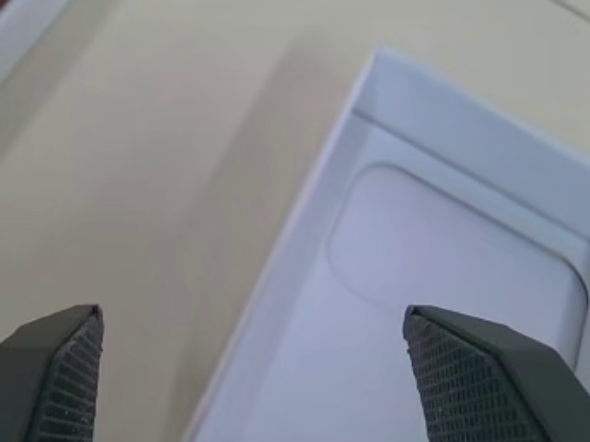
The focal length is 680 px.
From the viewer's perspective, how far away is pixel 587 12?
0.869 ft

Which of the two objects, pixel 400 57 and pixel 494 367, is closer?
pixel 494 367

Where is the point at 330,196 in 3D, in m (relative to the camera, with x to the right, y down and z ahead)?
(0.009, -0.006, 0.181)

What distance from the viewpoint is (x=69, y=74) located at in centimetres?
17.3

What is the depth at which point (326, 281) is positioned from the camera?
0.551 ft

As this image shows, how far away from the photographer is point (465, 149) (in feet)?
0.655

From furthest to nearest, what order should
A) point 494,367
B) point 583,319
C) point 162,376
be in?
1. point 583,319
2. point 162,376
3. point 494,367

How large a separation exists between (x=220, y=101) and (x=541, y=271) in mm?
99

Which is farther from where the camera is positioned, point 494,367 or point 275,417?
point 275,417

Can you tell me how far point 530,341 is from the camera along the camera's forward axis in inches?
3.27

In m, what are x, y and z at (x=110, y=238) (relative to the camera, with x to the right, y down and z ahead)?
(-0.043, 0.004, 0.154)

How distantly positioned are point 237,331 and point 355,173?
0.062 m

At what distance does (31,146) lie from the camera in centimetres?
15.9

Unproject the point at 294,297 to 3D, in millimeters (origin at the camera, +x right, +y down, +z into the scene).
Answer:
(0, 18, 162)

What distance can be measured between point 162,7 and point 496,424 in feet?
0.516

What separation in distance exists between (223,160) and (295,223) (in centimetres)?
3.1

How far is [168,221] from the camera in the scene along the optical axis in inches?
6.37

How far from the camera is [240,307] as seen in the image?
6.12 inches

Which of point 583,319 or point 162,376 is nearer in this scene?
point 162,376

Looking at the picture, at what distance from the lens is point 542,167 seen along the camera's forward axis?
19.9cm

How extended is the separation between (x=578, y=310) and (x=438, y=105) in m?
0.068

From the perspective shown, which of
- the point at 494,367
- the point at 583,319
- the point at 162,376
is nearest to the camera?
the point at 494,367

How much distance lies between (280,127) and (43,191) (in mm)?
67
